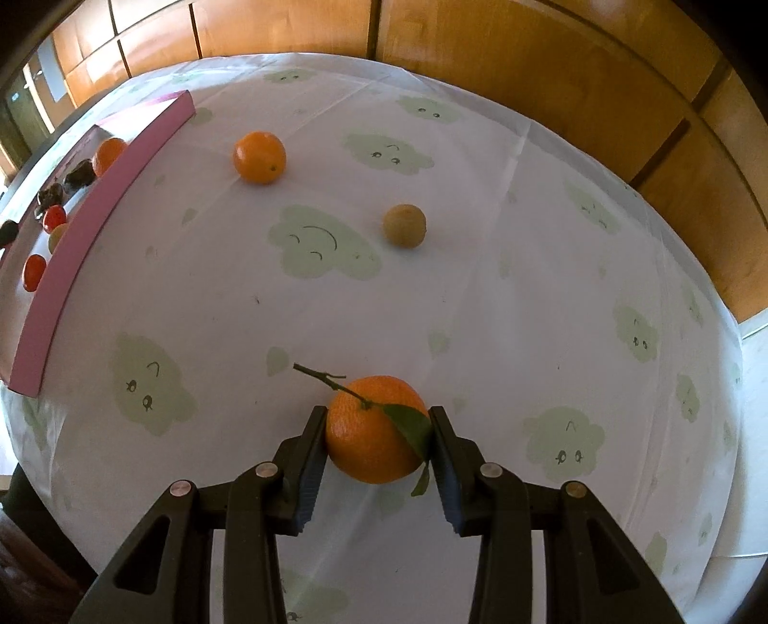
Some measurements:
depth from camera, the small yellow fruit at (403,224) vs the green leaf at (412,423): farther
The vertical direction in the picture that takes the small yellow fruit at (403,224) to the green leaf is down.
